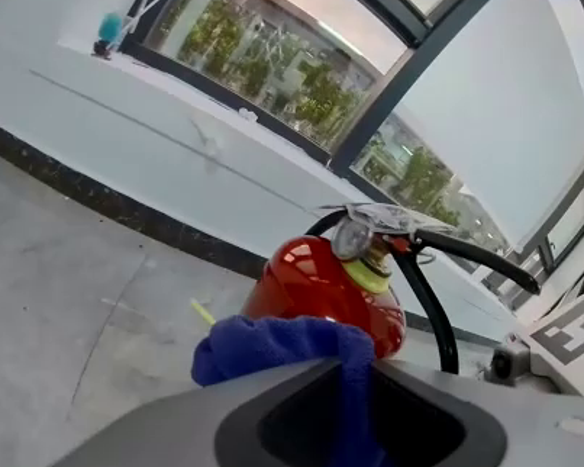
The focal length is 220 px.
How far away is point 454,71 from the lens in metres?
0.66

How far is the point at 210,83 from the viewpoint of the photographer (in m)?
0.70

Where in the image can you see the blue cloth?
(283, 348)

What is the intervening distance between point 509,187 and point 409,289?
1032 mm

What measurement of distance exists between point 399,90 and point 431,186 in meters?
0.53

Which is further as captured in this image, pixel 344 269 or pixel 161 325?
pixel 161 325

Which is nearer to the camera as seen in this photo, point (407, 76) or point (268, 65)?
point (407, 76)

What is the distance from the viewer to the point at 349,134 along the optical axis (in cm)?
75.5

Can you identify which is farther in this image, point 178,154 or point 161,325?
point 178,154

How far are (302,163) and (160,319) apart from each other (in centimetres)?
52.5

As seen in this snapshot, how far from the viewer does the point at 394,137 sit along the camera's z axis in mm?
848

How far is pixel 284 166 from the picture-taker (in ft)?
1.83

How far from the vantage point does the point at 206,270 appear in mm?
657

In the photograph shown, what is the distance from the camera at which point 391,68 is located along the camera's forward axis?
2.225ft

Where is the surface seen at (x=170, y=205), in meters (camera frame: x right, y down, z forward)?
(-0.335, -0.079, 0.596)

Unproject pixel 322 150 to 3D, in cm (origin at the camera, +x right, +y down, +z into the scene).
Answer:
(10.7, -32.3, 82.1)

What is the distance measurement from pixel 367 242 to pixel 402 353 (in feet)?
2.91

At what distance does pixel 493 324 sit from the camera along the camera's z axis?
1116mm
